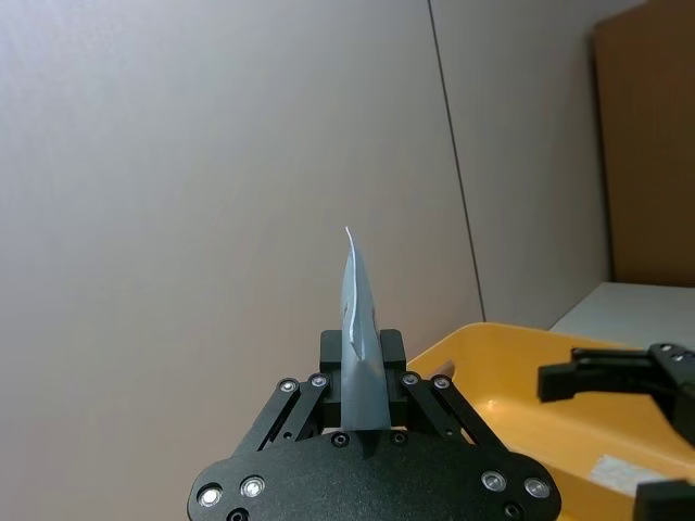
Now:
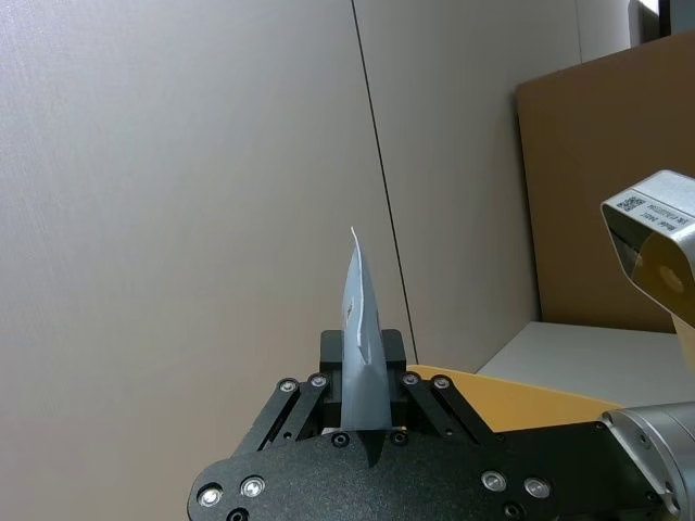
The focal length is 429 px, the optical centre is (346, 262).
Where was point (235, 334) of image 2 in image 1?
[309, 291]
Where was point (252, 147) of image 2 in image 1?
[320, 102]
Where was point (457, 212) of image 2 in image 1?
[527, 166]
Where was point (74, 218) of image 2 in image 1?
[159, 178]
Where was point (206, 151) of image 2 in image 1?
[277, 108]
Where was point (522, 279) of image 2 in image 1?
[595, 237]
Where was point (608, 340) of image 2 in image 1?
[693, 301]
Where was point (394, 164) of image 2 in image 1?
[462, 116]
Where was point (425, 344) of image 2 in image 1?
[492, 304]
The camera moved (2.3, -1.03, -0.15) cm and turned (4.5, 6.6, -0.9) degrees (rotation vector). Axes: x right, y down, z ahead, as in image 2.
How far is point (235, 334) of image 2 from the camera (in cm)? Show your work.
In image 1: (309, 291)
Lens distortion: small
Corrected for the turn = (309, 291) rotated by (-4.5, -6.6, 0.9) degrees = (257, 325)
Parallax in x = 257 − 235 = 22 px
Pixels from centre = 257 − 346 = -89 px
Depth = (focal length × move right − pixels from centre × move ahead) ÷ parallax = (429 × 2.3 − (-89) × (-0.15)) ÷ 22 = (986.7 − 13.35) ÷ 22 = 973.35 ÷ 22 = 44.2 cm
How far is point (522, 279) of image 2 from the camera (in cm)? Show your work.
In image 1: (595, 237)
Lens distortion: small
Corrected for the turn = (595, 237) rotated by (-4.5, -6.6, 0.9) degrees = (533, 275)
Parallax in x = 533 − 522 = 11 px
Pixels from centre = 533 − 346 = 187 px
Depth = (focal length × move right − pixels from centre × move ahead) ÷ parallax = (429 × 2.3 − 187 × (-0.15)) ÷ 11 = (986.7 − (-28.05)) ÷ 11 = 1014.75 ÷ 11 = 92.2 cm
